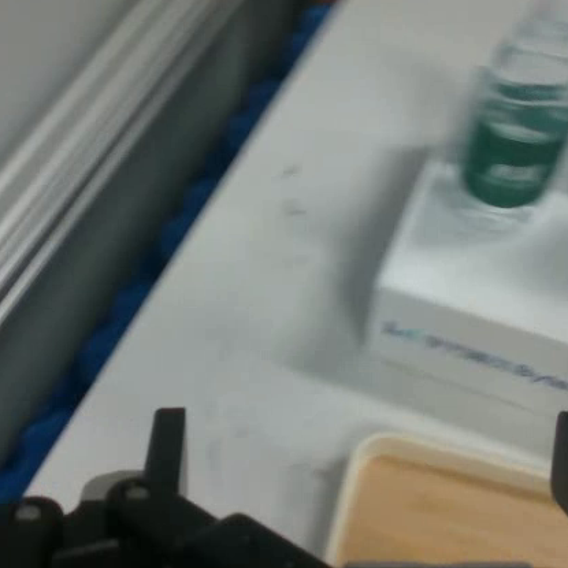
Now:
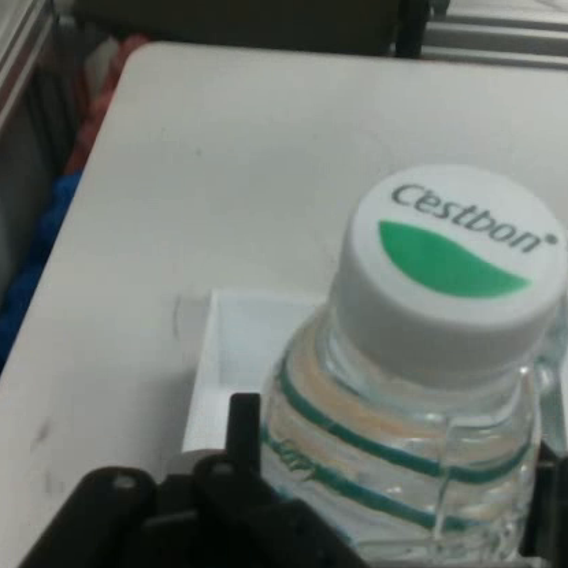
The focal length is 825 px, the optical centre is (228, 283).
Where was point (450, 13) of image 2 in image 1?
out of view
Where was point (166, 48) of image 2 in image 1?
out of view
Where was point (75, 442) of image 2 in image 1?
[312, 164]
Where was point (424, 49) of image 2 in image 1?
out of view
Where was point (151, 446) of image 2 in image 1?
[375, 178]
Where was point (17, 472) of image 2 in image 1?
[262, 176]
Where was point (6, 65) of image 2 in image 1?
out of view
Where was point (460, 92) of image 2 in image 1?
out of view
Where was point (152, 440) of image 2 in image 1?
[377, 173]
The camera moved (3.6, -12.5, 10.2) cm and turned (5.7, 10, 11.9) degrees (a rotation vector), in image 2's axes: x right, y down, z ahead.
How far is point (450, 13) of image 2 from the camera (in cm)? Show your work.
Same point in image 1: out of view, so can't triangulate
Depth by eye ~ 78.6 cm
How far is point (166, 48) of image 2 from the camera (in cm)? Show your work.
Same point in image 1: out of view, so can't triangulate
Depth by eye ~ 75.3 cm
